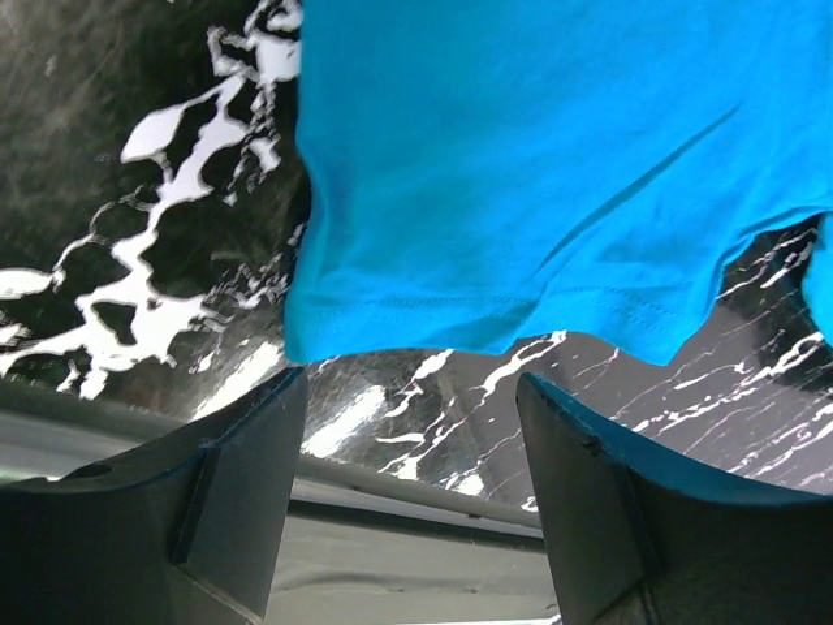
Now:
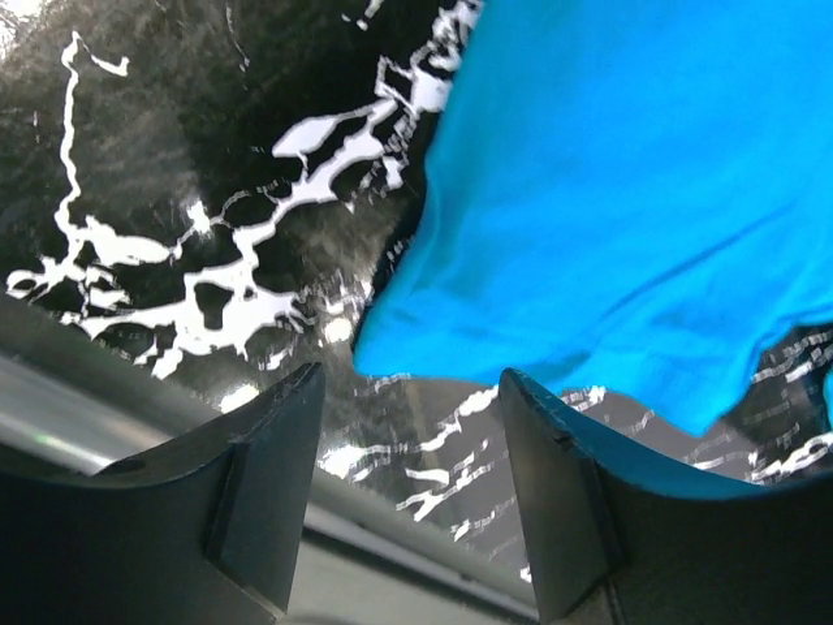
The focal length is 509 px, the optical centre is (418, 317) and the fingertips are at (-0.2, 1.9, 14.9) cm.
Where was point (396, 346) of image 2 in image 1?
[324, 330]
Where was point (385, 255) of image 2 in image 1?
[287, 242]
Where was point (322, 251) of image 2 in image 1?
[215, 250]
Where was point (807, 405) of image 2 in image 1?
[789, 309]
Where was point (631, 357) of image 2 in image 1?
[585, 297]
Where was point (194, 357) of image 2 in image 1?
[119, 373]
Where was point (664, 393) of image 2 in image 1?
[624, 330]
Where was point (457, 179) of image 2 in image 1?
[336, 152]
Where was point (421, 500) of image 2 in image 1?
[401, 462]
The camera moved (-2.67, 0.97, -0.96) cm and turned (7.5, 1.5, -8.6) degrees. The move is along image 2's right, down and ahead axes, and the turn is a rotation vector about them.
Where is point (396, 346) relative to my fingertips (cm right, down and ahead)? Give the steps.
Same point in image 1: (324, 330)
Lens distortion: small
With the camera's turn undone = (324, 330) rotated by (-7.5, -1.5, 8.6) degrees = (303, 382)
Disparity in x = 303 - 396 = -93 px
Pixels from centre = 303 - 418 = -115 px
Depth = (focal length * move right - pixels from centre * move ahead) / disparity = (509 * (-2.67) - (-115) * (-0.96)) / (-93) = (-1359.03 - 110.4) / (-93) = -1469.43 / (-93) = 15.8 cm
Right of the camera = (x - centre x) * depth / focal length = (396 - 418) * 15.8 / 509 = -0.7 cm
Down from the camera = (y - centre y) * depth / focal length = (346 - 317) * 15.8 / 509 = 0.9 cm
Offset = (right, down, depth) - fingertips = (-0.7, 0.9, 15.8) - (-0.2, 1.9, 14.9) = (-0.5, -1.0, 0.9) cm
Would the fingertips close on that exact spot? maybe
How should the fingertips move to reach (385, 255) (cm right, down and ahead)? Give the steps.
Same point in image 1: (287, 242)
Lens distortion: small
With the camera's turn undone = (287, 242) rotated by (-7.5, -1.5, 8.6) degrees = (282, 289)
Disparity in x = 282 - 385 = -103 px
Pixels from centre = 282 - 418 = -136 px
Depth = (focal length * move right - pixels from centre * move ahead) / disparity = (509 * (-2.67) - (-136) * (-0.96)) / (-103) = (-1359.03 - 130.56) / (-103) = -1489.59 / (-103) = 14.5 cm
Right of the camera = (x - centre x) * depth / focal length = (385 - 418) * 14.5 / 509 = -0.9 cm
Down from the camera = (y - centre y) * depth / focal length = (255 - 317) * 14.5 / 509 = -1.8 cm
Offset = (right, down, depth) - fingertips = (-0.9, -1.8, 14.5) - (-0.2, 1.9, 14.9) = (-0.7, -3.7, -0.4) cm
Would the fingertips close on that exact spot? no
